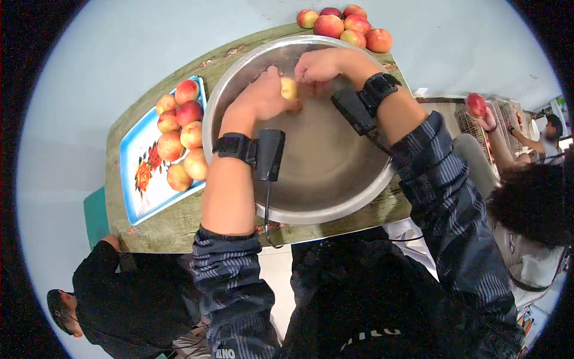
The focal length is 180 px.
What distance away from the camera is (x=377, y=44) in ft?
1.04

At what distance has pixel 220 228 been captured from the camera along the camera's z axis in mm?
216

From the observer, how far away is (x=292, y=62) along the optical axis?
30.9 cm

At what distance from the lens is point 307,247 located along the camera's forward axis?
480 millimetres

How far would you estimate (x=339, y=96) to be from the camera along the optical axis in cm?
23.6

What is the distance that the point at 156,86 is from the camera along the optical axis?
445 millimetres

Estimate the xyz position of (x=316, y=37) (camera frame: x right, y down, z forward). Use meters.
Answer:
(0.035, -0.282, 0.252)

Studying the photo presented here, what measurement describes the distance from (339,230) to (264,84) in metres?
0.31

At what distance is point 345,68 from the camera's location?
0.23 meters

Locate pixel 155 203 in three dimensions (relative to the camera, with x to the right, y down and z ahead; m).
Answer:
(-0.411, 0.038, 0.415)

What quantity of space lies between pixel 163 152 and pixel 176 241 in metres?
0.23

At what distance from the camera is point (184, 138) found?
34.3 centimetres

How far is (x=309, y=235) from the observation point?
1.185ft

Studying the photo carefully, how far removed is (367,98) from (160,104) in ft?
1.68

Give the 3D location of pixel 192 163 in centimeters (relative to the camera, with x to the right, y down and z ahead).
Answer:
(-21.6, -5.5, 33.1)

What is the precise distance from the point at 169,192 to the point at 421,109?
56.3 centimetres
